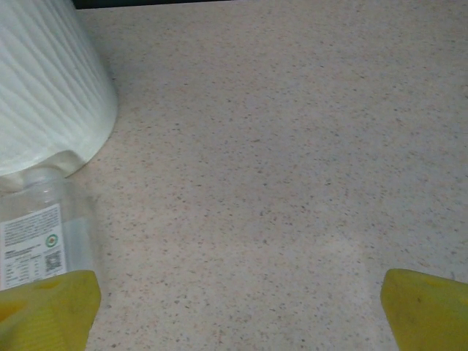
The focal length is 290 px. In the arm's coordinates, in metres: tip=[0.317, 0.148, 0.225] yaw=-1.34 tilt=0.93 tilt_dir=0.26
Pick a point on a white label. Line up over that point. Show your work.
White label: pixel (36, 241)
Going straight down, the gripper lands at: (249, 310)
Error right in the picture: about -0.202 m
Error up in the picture: about 0.060 m
Picture right, in the arm's axes = (cos(yaw), sin(yaw)) = (cos(-1.34), sin(-1.34)) = (0.229, -0.973)
Picture up, in the arm's axes = (-sin(yaw), cos(yaw)) = (0.973, 0.229)
Move = error right * picture right + error up * picture up = -0.202 * (0.229, -0.973) + 0.060 * (0.973, 0.229) = (0.012, 0.210) m
New position = tip + move = (0.317, 0.148) + (0.012, 0.210) = (0.329, 0.358) m
Length of the move = sqrt(0.012^2 + 0.210^2) = 0.210 m
Lined up already (within 0.02 m)? 0.210 >= 0.02, so no
